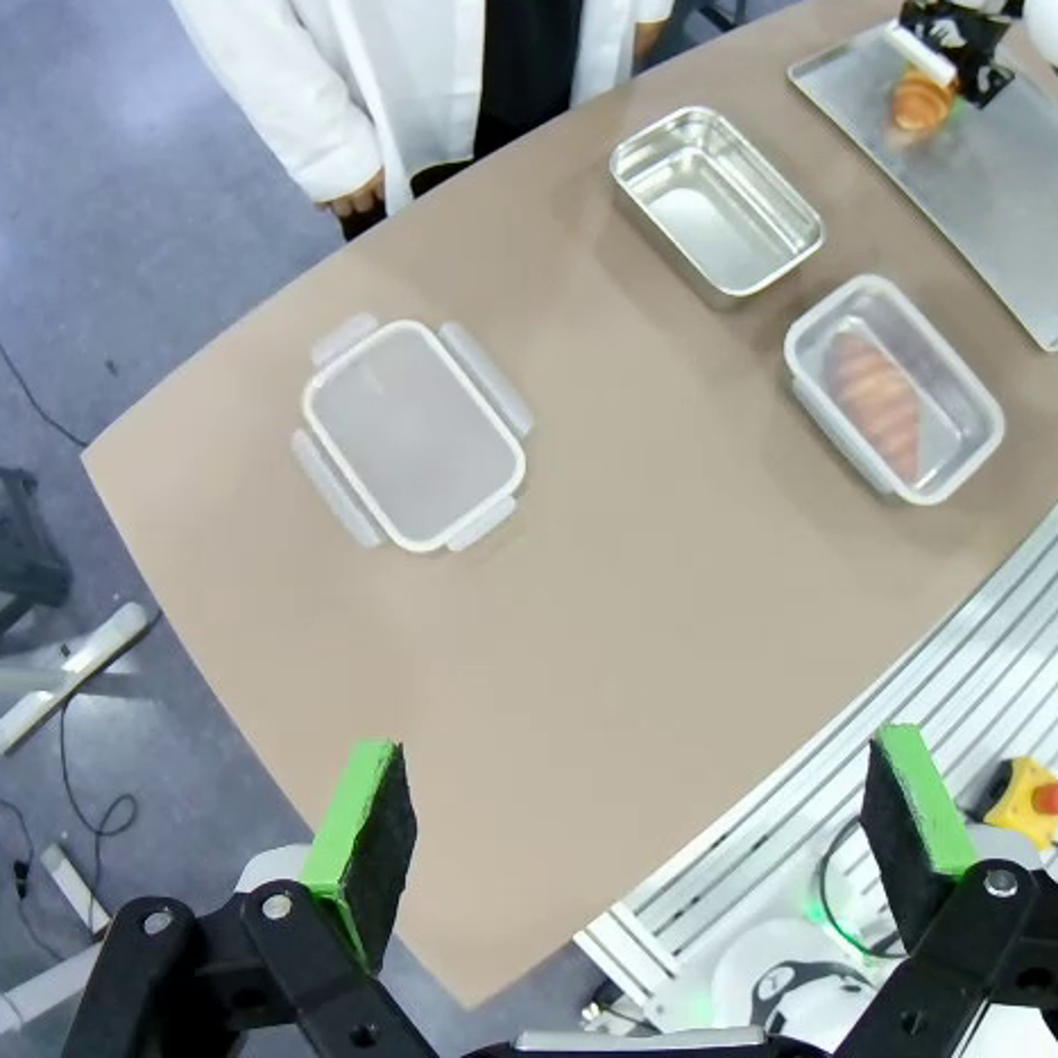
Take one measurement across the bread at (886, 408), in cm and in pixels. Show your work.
Actual size ~ 12.1 cm
Endpoints: (831, 344), (918, 446)
Size in pixels = sqrt((918 - 831)**2 + (446 - 344)**2) = 134 px
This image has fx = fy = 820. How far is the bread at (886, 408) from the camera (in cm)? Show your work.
Depth = focal length * actual size / size in pixels = 820 * 12.1 / 134 = 74.0 cm
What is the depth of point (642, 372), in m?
0.700
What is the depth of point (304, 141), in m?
0.634
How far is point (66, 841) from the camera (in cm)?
132.3
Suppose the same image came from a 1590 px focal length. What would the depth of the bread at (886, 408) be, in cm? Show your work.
Depth = focal length * actual size / size in pixels = 1590 * 12.1 / 134 = 143.6 cm
